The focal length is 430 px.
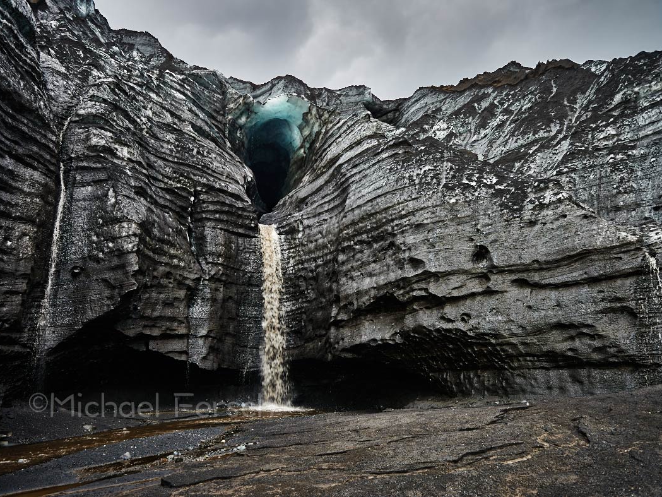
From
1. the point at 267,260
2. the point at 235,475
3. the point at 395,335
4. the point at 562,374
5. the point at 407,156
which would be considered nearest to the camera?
the point at 235,475

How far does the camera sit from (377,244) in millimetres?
13243

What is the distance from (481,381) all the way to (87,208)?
1196 cm

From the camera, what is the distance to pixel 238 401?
14732 millimetres

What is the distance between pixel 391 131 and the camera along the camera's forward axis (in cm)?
1703

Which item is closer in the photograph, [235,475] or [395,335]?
[235,475]

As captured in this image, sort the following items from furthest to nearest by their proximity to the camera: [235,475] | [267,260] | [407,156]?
[267,260]
[407,156]
[235,475]

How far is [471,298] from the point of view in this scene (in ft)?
36.3

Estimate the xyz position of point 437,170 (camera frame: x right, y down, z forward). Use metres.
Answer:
(3.19, -2.34, 12.89)

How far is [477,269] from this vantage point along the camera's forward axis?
439 inches

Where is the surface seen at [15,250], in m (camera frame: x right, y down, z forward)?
(-8.03, 0.05, 10.95)

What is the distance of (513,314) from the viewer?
10.4m

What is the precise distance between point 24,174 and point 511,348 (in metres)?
13.5

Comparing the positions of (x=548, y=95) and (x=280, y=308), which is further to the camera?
(x=548, y=95)

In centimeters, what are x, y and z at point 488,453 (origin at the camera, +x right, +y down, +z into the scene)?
(184, 239, 503)

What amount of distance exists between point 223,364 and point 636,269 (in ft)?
38.7

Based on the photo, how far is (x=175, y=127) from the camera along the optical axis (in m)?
17.9

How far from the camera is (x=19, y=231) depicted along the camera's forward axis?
1117 centimetres

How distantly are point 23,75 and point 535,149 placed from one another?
57.7ft

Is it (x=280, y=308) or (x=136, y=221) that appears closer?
(x=136, y=221)

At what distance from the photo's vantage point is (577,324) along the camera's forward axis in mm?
9559

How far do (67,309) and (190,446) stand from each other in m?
6.70

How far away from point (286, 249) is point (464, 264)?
7.76 metres
